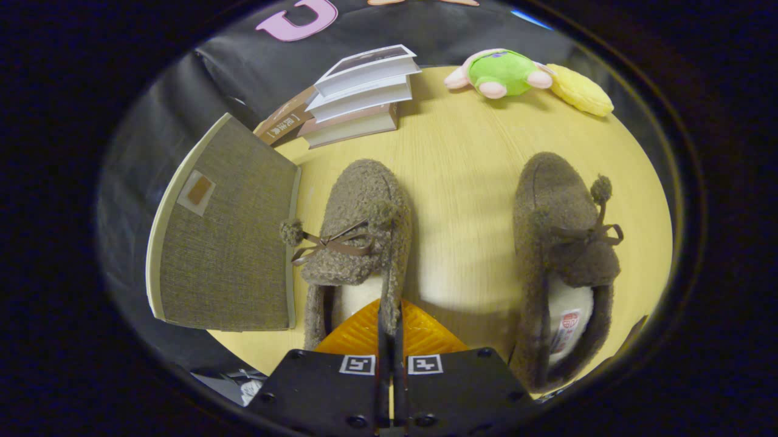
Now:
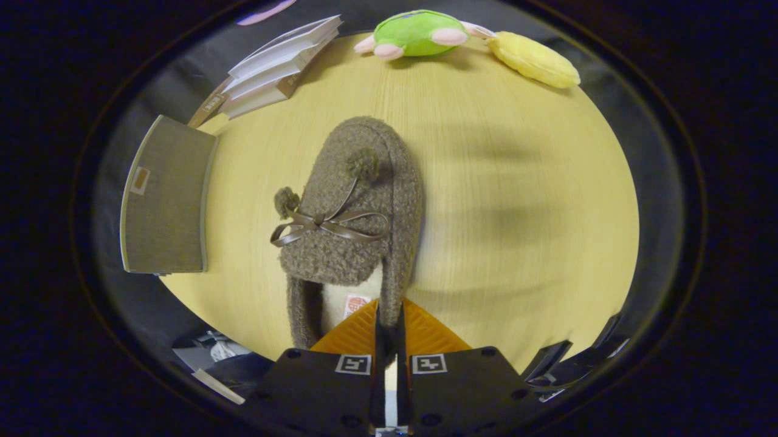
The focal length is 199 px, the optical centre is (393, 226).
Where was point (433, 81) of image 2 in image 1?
[535, 122]
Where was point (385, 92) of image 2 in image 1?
[506, 131]
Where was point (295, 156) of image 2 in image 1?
[445, 190]
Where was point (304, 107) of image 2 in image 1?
[426, 139]
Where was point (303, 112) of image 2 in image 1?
[428, 144]
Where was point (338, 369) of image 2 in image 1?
on the gripper
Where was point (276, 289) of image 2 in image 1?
hidden
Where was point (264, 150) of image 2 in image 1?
hidden
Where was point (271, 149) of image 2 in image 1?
[402, 181]
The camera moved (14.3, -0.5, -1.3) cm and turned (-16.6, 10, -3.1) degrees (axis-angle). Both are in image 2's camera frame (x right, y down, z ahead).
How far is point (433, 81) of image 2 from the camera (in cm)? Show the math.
Same point in image 1: (535, 122)
Lens distortion: too large to triangulate
Estimated depth: about 19.7 cm
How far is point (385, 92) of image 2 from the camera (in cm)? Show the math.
Same point in image 1: (506, 131)
Lens distortion: too large to triangulate
Estimated depth: about 20.3 cm
